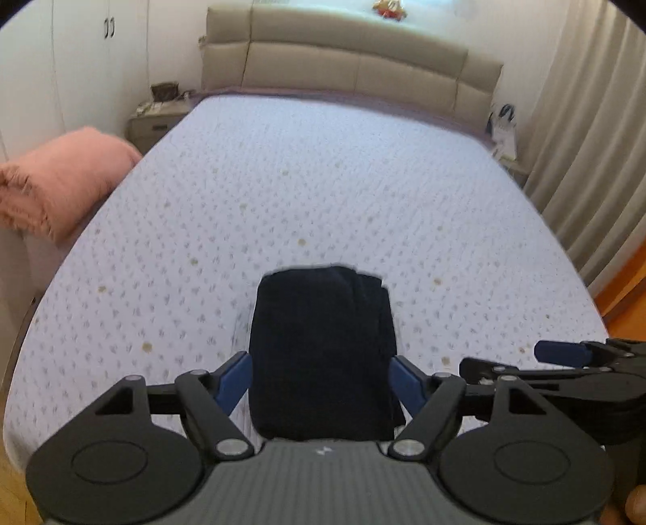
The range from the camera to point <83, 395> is 37.5 centimetres.
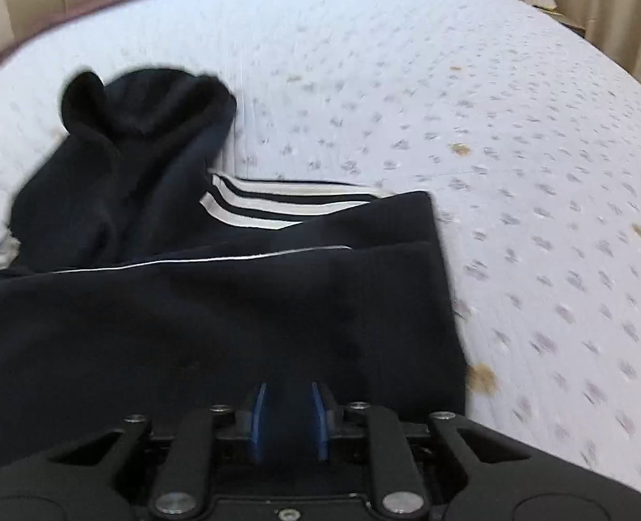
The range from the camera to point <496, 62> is 54.5 centimetres.
